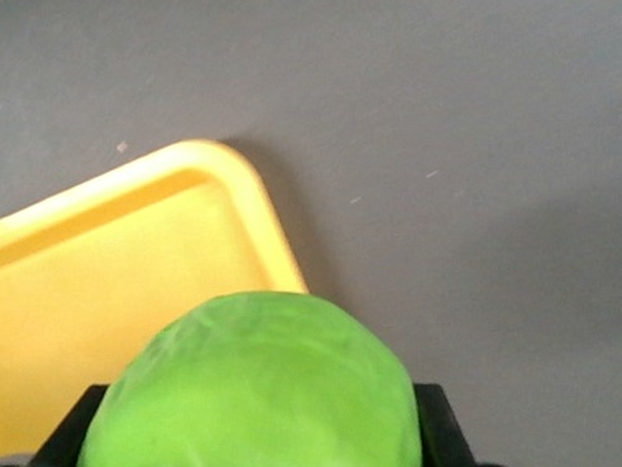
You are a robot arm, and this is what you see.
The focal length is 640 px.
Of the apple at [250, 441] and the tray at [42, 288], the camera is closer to the apple.
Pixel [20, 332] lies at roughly 14.9 inches from the camera.
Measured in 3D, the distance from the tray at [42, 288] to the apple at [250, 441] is 12.0 inches.
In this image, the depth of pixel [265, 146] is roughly 13.5 inches.
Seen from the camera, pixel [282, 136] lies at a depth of 13.4 inches.
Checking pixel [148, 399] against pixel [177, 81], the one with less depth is pixel [148, 399].
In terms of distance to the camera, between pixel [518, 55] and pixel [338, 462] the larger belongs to pixel [518, 55].
